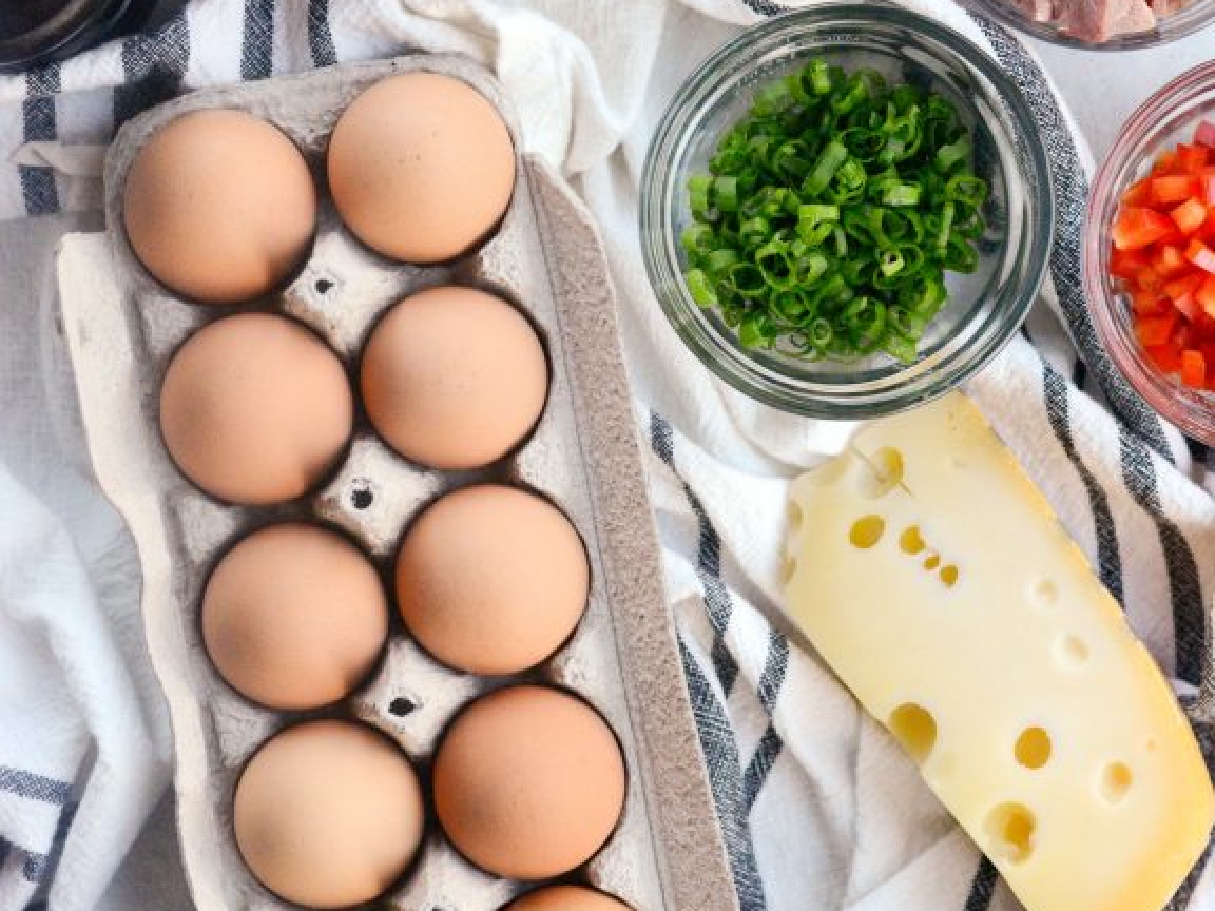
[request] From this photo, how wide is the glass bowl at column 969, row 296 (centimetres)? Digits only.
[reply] 9.6
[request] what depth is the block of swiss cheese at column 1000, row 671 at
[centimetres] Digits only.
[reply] 73.7
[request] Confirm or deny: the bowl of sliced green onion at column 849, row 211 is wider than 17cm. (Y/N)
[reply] N
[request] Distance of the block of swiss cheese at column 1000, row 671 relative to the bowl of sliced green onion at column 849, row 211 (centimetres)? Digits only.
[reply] 11.7
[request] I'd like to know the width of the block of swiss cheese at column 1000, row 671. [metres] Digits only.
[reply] 0.061
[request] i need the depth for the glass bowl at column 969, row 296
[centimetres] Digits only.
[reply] 73.5
